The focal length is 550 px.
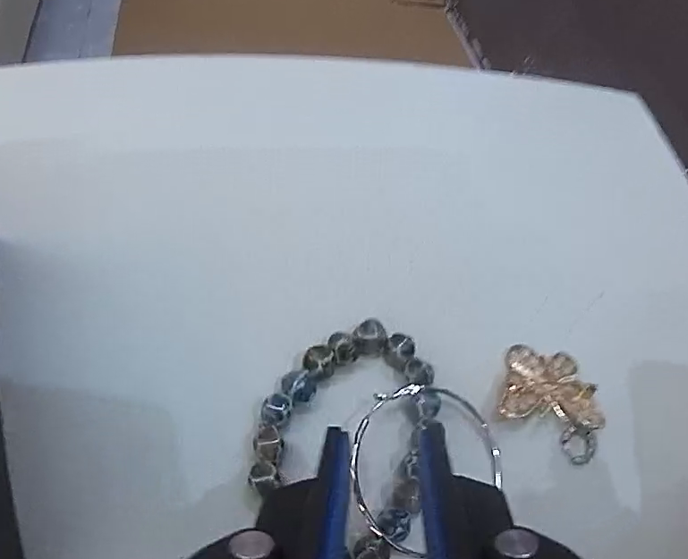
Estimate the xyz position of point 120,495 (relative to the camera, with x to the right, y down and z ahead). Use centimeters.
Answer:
(-6.0, 5.6, 12.8)

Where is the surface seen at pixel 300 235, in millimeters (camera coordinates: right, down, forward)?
(-15, -14, 181)

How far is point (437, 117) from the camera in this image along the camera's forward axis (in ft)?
0.747

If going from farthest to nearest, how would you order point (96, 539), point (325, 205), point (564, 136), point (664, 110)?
1. point (664, 110)
2. point (564, 136)
3. point (325, 205)
4. point (96, 539)

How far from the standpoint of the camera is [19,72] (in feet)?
0.607

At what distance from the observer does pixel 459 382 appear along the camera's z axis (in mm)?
169

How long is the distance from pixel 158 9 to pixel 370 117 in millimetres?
871

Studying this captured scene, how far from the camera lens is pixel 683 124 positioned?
59.2 centimetres

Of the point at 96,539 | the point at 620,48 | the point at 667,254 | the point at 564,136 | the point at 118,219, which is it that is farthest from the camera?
the point at 620,48

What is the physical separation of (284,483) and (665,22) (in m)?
0.749

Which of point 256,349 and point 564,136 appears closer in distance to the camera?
point 256,349

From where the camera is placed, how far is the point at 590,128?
0.256 metres

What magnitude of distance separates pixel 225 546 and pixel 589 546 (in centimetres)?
13.1

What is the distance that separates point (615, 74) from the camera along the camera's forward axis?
2.277ft

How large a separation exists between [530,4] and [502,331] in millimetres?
880

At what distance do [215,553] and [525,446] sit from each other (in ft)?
0.390

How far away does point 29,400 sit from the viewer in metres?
0.133

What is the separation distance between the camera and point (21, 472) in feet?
0.402

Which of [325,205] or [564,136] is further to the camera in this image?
[564,136]

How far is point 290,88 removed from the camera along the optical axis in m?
0.214

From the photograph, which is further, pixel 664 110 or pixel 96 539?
pixel 664 110

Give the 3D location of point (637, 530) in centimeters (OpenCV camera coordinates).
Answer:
(10.1, 8.7, 15.7)

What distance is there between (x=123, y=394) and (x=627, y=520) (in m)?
0.167
